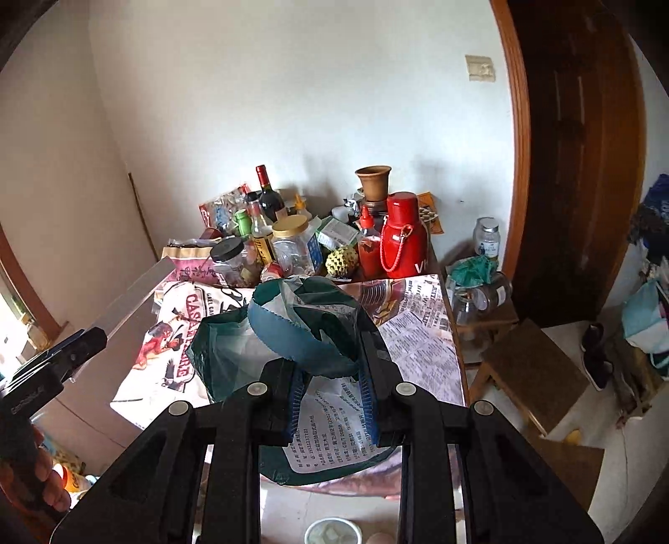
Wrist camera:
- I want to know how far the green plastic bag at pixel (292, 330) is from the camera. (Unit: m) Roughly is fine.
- About 0.09 m
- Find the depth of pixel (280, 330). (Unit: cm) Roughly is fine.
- About 10 cm
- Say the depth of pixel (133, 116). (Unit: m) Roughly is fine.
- About 0.67 m
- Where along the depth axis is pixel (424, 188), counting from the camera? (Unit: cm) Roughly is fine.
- About 75 cm
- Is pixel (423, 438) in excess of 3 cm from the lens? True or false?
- True
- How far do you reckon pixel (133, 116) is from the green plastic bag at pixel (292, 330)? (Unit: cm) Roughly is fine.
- About 118 cm
